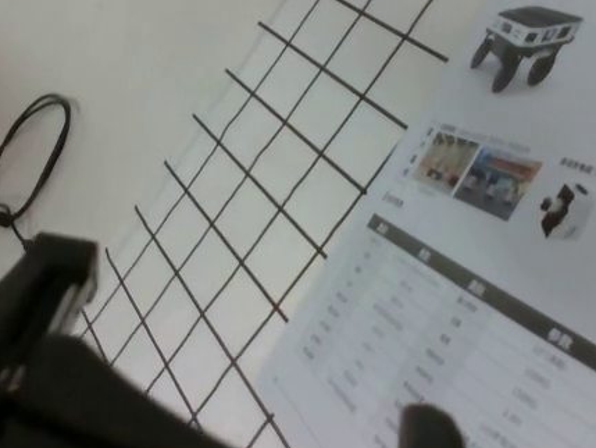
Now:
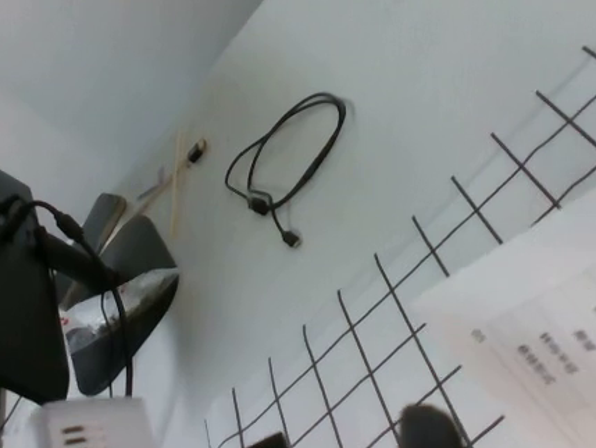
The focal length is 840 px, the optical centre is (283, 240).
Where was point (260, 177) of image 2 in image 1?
[0, 188]
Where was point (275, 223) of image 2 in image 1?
[16, 233]
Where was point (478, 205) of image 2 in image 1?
[187, 185]
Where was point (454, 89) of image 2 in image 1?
[161, 75]
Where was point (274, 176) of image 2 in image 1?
[13, 185]
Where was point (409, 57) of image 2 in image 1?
[120, 49]
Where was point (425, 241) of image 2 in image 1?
[146, 227]
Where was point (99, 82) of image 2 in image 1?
out of view
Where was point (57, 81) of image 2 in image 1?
out of view
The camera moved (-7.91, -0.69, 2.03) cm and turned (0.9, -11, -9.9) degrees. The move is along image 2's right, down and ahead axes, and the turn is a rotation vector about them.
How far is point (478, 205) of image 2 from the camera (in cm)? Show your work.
In image 1: (187, 185)
Lens distortion: small
Without the rotation = (187, 185) rotated by (-0.9, 11, 9.9) degrees = (358, 197)
Disparity in x = 358 − 478 = -120 px
Pixels from centre = 358 − 283 = 75 px
Depth = (focal length × move right − pixels from centre × move ahead) ÷ disparity = (840 × (-7.91) − 75 × 2.03) ÷ (-120) = (-6644.4 − 152.25) ÷ (-120) = -6796.65 ÷ (-120) = 56.6 cm
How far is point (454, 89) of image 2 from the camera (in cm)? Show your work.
In image 1: (161, 75)
Lens distortion: small
Without the rotation = (161, 75) rotated by (-0.9, 11, 9.9) degrees = (351, 85)
Disparity in x = 351 − 454 = -103 px
Pixels from centre = 351 − 283 = 68 px
Depth = (focal length × move right − pixels from centre × move ahead) ÷ disparity = (840 × (-7.91) − 68 × 2.03) ÷ (-103) = (-6644.4 − 138.04) ÷ (-103) = -6782.44 ÷ (-103) = 65.8 cm
